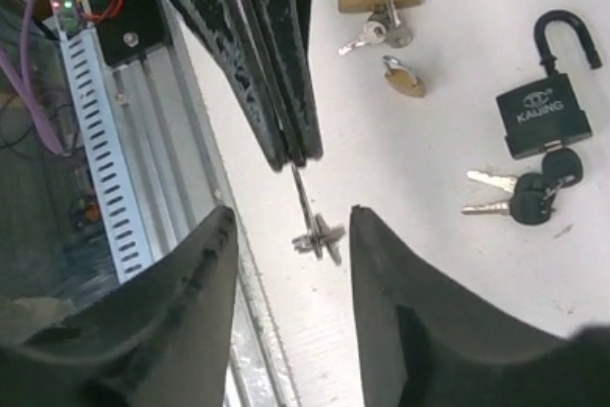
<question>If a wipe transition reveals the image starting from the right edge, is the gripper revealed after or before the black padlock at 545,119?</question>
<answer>after</answer>
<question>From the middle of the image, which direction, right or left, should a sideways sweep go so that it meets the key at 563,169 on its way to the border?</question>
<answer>right</answer>
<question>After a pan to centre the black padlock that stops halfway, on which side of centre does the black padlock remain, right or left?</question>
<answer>right</answer>
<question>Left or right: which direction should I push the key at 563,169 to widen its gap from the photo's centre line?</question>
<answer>right</answer>
